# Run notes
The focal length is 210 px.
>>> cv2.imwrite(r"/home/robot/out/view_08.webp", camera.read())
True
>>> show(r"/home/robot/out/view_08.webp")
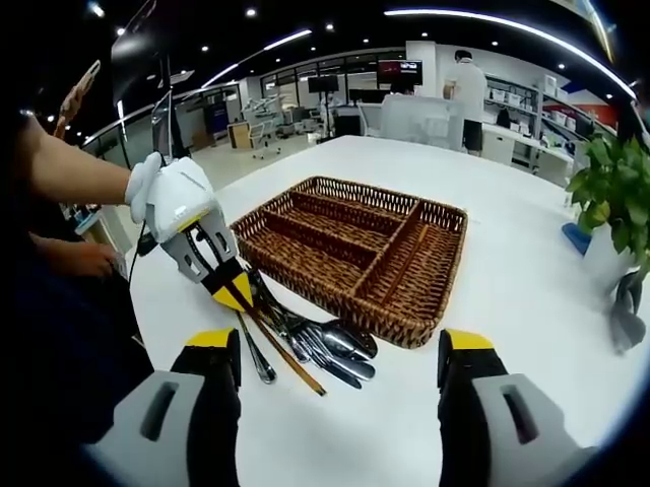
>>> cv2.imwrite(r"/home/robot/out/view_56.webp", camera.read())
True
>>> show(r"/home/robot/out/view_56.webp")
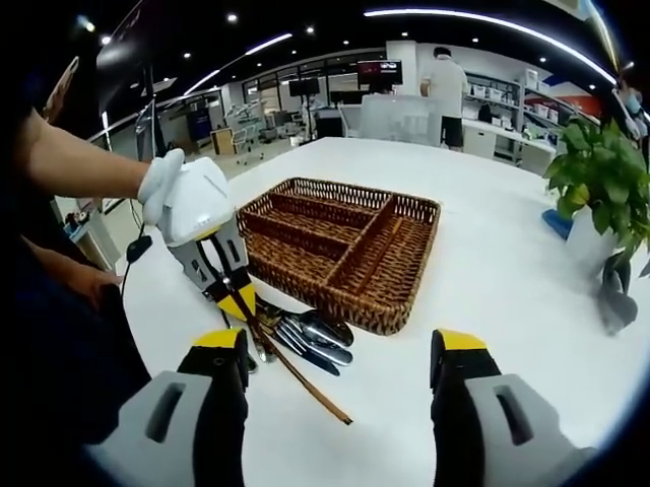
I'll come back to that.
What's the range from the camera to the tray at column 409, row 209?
0.401 m
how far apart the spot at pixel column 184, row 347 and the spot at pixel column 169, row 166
0.246 m
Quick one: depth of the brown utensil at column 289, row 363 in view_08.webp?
0.207 m
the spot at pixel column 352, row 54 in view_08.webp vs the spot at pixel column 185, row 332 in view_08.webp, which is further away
the spot at pixel column 352, row 54 in view_08.webp
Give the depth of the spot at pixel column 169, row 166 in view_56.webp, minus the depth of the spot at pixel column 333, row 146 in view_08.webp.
-0.809 m
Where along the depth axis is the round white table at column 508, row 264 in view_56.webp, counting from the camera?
0.299 m
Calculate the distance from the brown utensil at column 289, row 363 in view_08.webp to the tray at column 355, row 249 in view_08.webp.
0.175 m
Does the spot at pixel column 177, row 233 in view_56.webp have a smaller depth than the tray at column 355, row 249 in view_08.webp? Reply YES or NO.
YES
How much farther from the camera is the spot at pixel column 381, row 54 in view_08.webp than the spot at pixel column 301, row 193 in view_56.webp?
3.050 m
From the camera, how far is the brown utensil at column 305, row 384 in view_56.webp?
0.189 m
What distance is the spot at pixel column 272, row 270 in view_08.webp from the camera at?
0.301 m
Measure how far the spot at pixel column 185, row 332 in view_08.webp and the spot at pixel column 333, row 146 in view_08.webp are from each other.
0.909 m
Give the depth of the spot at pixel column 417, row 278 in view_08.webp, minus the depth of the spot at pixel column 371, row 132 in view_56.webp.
-0.827 m
